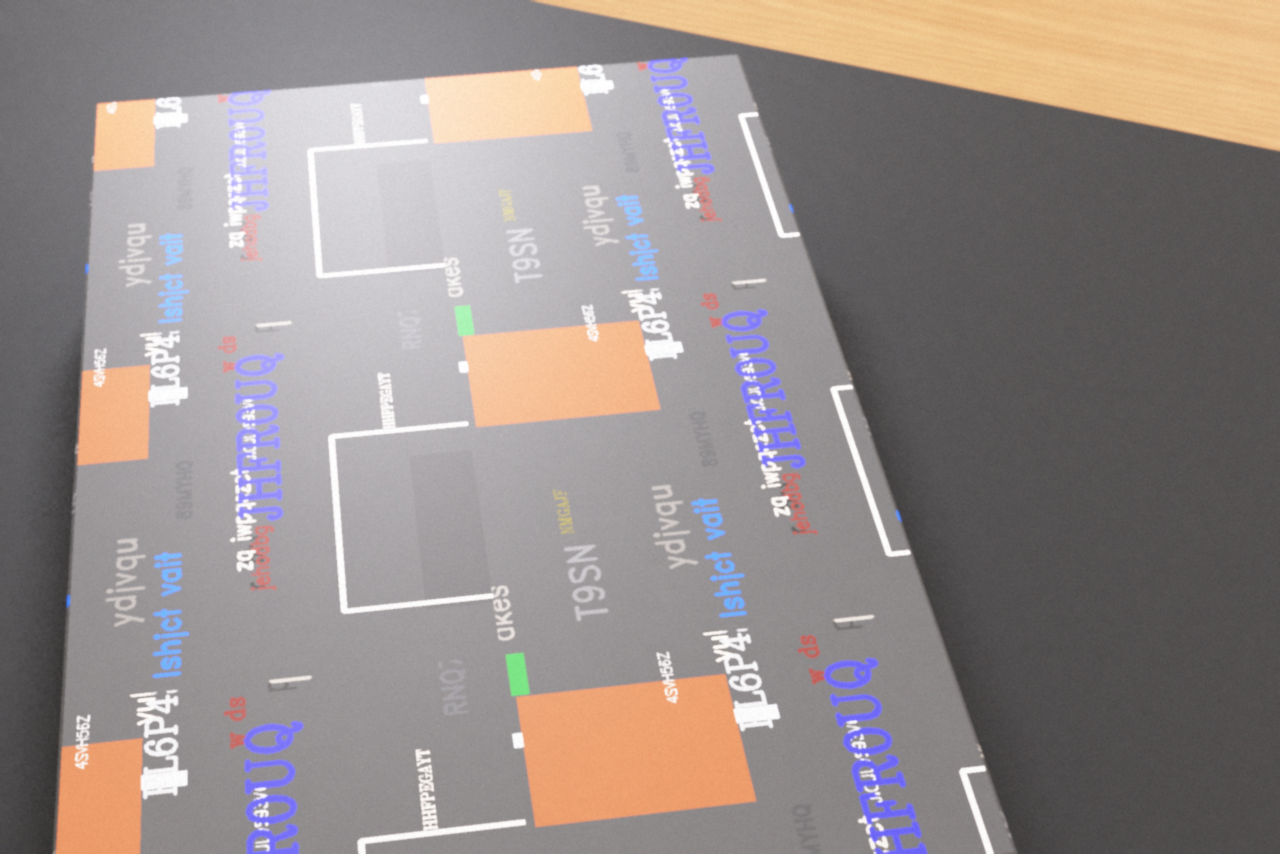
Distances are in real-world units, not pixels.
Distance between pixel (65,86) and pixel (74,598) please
0.303 metres
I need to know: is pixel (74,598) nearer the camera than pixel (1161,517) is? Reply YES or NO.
YES
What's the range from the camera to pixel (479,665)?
0.472 metres
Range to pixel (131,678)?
0.468 metres
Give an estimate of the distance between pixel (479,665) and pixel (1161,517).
0.208 metres
